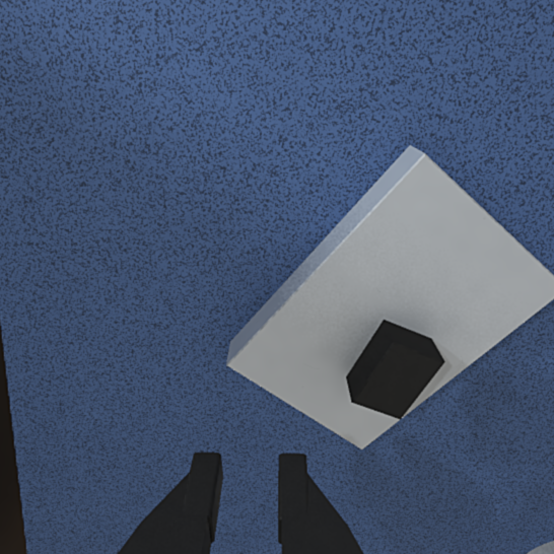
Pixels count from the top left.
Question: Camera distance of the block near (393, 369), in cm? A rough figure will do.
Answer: 23 cm

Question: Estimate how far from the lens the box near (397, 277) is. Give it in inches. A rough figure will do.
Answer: 9 in

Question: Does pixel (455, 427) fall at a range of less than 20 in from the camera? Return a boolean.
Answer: true

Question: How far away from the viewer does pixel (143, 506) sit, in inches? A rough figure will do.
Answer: 14 in

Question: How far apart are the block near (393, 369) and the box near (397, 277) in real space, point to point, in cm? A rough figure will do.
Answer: 5 cm

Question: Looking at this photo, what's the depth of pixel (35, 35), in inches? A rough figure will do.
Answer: 8 in

